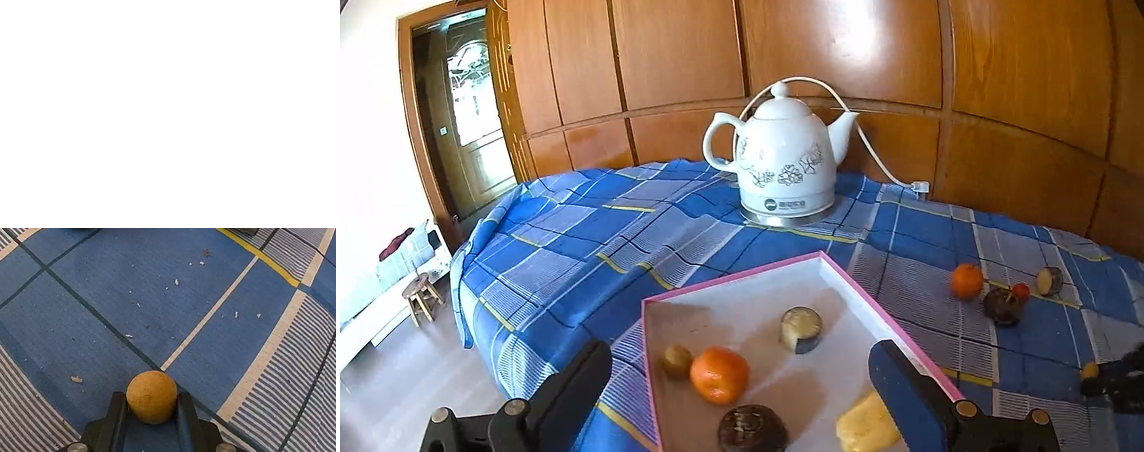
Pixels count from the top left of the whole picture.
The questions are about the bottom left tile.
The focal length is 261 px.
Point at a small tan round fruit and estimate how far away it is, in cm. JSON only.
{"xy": [152, 397], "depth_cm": 11.0}
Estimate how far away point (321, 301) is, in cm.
15.5
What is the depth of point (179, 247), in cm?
16.6
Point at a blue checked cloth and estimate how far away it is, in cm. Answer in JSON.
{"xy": [114, 272], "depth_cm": 15.5}
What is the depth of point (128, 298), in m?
0.15
